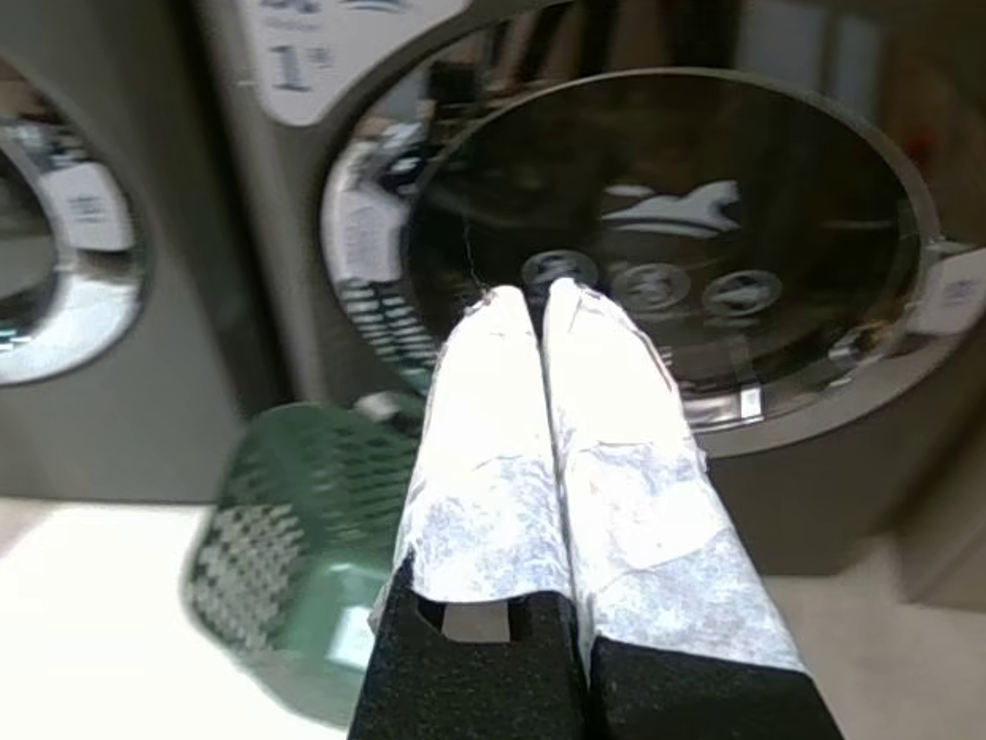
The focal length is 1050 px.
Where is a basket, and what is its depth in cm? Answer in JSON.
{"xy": [300, 534], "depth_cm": 120.3}
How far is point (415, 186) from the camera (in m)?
0.78
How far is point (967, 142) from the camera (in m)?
0.69
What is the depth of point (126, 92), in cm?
77.9
